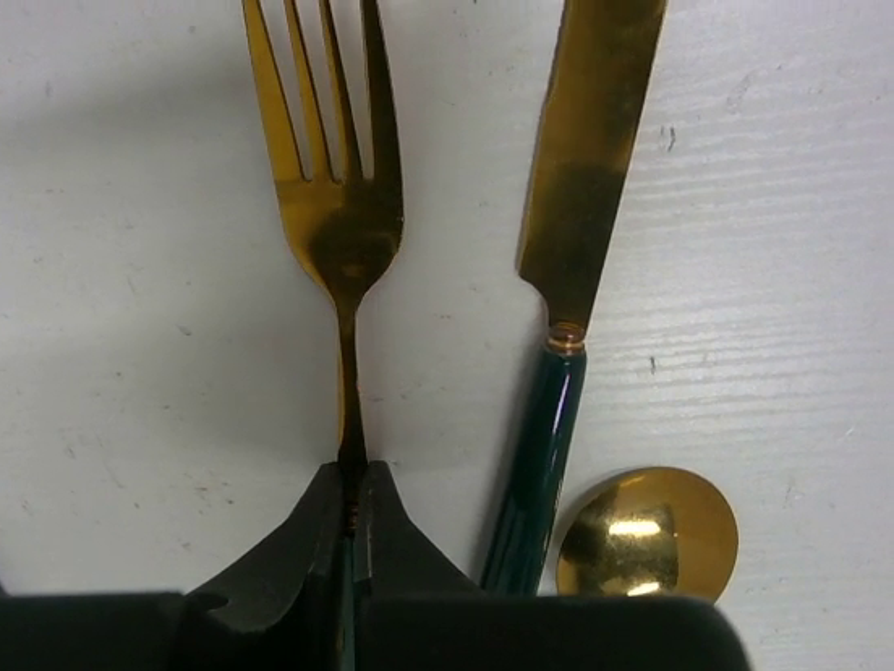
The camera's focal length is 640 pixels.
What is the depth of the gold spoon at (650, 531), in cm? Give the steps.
True size ≈ 4.1 cm
Endpoints: (569, 528), (737, 536)
Size in pixels = √((737 - 569)² + (536 - 528)²) = 168 px
Distance from the camera = focal length × true size / size in pixels = 640 × 4.1 / 168 = 15.6 cm
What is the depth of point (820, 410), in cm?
13.5
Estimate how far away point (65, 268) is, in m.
0.137
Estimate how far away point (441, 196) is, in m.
0.122
